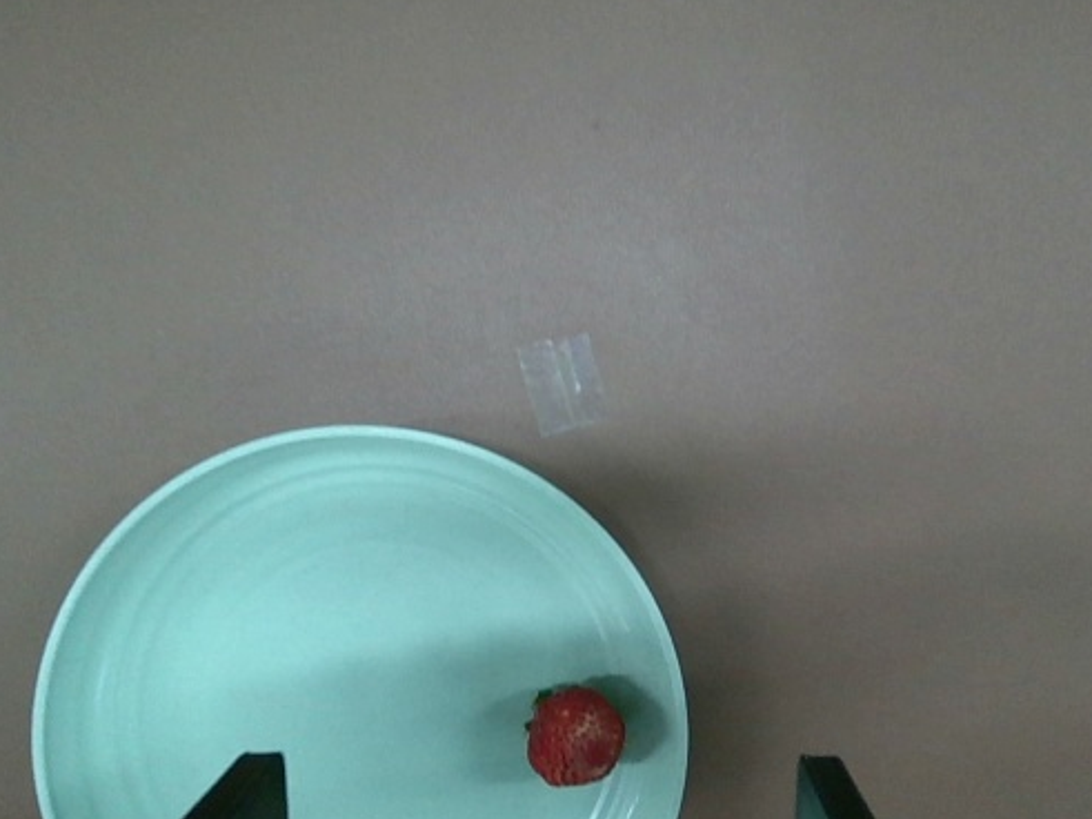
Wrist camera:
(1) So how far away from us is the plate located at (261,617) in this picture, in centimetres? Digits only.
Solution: 28.0
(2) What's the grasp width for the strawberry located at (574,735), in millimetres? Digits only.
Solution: 30
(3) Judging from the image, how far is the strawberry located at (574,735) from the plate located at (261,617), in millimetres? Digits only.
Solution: 109
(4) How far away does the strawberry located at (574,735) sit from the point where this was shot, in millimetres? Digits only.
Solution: 260
